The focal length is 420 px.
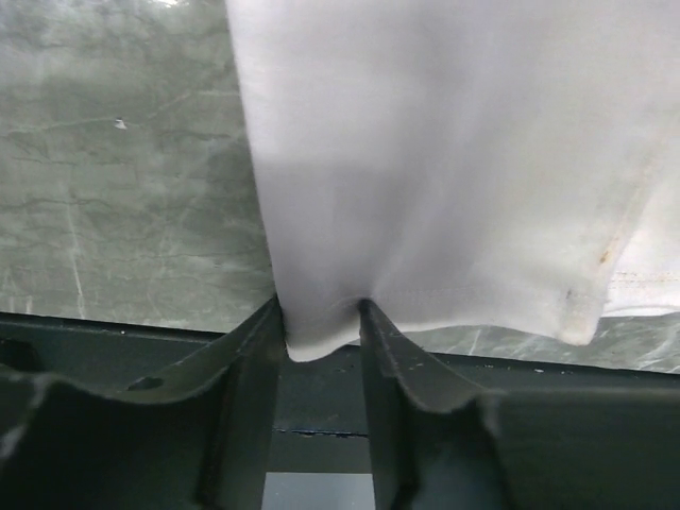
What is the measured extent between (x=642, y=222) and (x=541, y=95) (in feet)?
0.197

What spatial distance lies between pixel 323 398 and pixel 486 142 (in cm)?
13.6

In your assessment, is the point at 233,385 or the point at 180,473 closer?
the point at 180,473

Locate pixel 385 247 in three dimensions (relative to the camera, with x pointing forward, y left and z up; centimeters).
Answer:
(13.0, -1.5, 0.3)

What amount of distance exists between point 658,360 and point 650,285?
7.4cm

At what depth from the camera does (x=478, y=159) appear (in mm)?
111

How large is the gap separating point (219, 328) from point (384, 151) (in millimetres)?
93

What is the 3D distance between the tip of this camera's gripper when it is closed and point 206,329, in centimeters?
4.6

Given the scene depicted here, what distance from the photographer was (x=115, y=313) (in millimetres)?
148

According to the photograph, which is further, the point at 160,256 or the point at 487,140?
the point at 160,256

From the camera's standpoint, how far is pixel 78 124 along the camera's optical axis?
0.100 meters

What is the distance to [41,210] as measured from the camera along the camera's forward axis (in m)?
0.117

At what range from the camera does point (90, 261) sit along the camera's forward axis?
131 mm

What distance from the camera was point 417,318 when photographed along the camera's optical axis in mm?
155

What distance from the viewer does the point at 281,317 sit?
0.453 ft

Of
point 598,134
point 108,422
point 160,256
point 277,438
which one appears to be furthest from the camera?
point 277,438

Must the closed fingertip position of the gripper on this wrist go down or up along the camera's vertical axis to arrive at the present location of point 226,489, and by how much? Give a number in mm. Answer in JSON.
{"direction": "down", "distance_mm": 26}

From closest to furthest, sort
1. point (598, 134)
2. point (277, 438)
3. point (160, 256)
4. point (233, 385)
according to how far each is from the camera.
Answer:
point (233, 385)
point (598, 134)
point (160, 256)
point (277, 438)

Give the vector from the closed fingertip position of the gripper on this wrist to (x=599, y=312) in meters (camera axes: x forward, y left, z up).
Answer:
(0.005, -0.104, -0.003)

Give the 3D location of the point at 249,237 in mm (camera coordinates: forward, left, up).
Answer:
(128, 27, 6)

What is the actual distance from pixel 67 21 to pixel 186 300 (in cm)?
8.8

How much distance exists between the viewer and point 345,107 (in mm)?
100

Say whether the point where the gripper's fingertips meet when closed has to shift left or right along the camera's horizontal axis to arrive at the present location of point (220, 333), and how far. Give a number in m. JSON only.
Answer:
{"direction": "left", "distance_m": 0.040}

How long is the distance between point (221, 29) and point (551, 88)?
3.03 inches

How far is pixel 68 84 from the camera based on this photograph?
94 millimetres

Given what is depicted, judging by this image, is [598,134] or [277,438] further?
[277,438]

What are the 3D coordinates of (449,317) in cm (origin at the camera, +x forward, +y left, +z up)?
(15.5, -4.2, -2.2)
